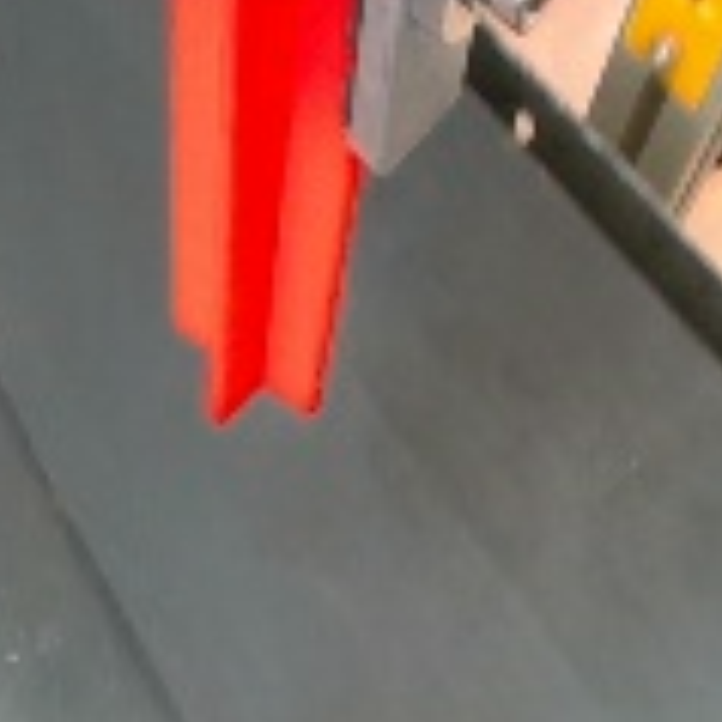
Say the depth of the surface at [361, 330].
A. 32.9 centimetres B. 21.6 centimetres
A

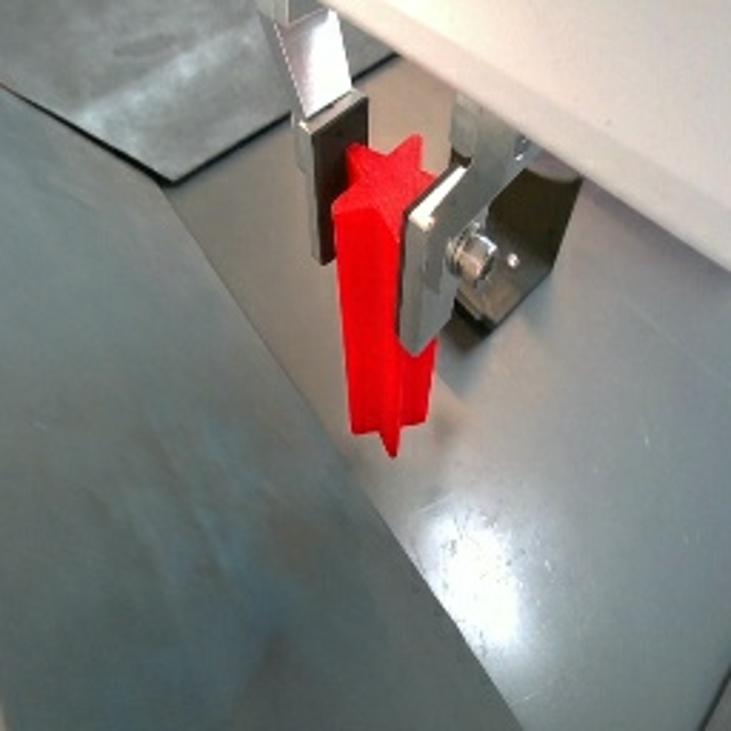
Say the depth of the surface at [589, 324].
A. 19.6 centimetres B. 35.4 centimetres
B

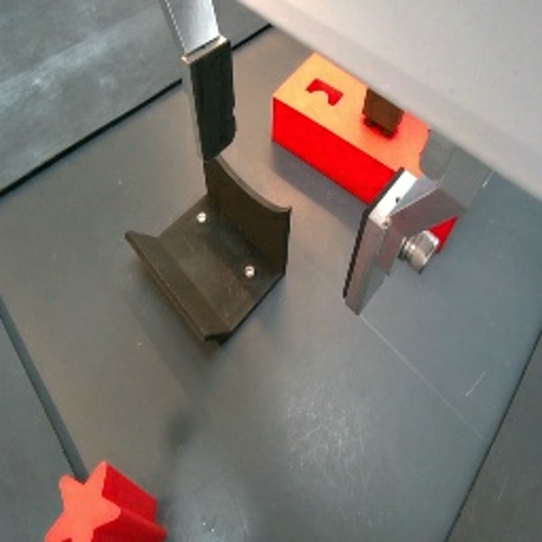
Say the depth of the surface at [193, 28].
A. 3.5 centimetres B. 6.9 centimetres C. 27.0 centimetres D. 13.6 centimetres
D

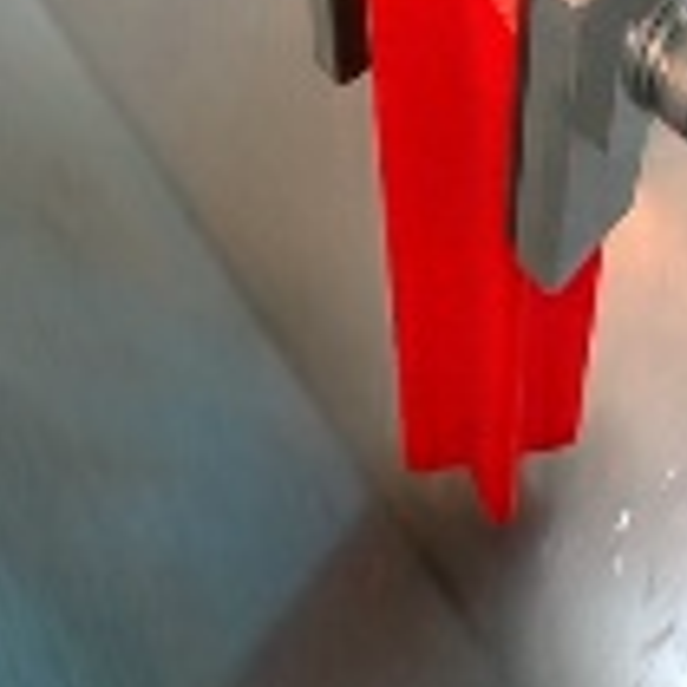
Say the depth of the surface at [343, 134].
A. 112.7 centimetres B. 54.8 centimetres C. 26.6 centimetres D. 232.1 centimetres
C

